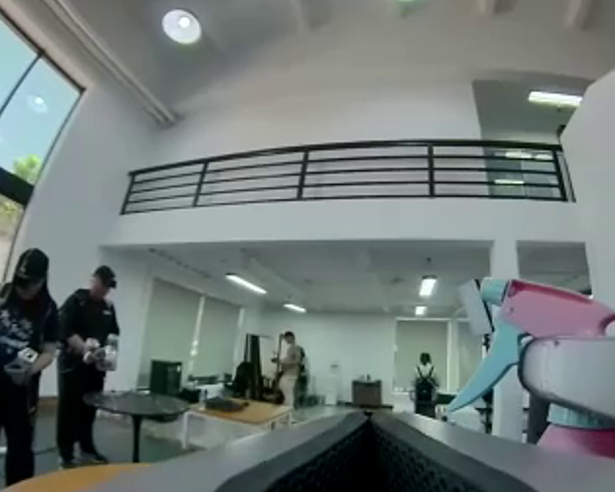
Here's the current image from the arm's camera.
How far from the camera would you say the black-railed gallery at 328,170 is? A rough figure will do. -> I'd estimate 3.3 meters.
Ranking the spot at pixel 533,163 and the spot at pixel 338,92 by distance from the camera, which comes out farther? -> Probably the spot at pixel 338,92.
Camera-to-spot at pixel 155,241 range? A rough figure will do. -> I'd say 3.6 meters.
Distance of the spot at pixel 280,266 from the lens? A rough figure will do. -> Approximately 4.5 meters.
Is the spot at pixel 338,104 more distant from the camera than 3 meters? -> yep
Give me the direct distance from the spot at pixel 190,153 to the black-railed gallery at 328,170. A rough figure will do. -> I'd say 2.3 meters.
